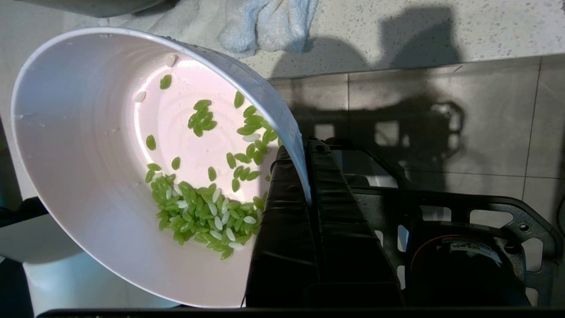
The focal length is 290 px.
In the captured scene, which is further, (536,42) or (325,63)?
(325,63)

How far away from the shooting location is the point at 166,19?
0.38m

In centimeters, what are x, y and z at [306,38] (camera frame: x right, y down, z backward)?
(2.7, -13.9, -31.7)

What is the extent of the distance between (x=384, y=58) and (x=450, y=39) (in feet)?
0.20

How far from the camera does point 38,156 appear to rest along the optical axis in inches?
5.69

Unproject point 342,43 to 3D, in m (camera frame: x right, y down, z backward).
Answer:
(0.067, -0.133, -0.313)

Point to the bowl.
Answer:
[88,176]

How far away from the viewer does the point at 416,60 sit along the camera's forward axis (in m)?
0.29

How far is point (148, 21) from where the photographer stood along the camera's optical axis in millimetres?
403

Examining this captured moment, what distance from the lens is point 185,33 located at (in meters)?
0.39

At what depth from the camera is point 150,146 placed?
0.18 metres

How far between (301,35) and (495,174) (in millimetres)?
1125

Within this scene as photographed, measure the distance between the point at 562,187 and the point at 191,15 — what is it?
130.8 cm

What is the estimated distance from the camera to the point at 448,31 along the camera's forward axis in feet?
0.88

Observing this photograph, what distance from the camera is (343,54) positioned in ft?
1.03

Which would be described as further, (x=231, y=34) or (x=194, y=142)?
(x=231, y=34)

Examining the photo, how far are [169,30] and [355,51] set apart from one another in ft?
0.84
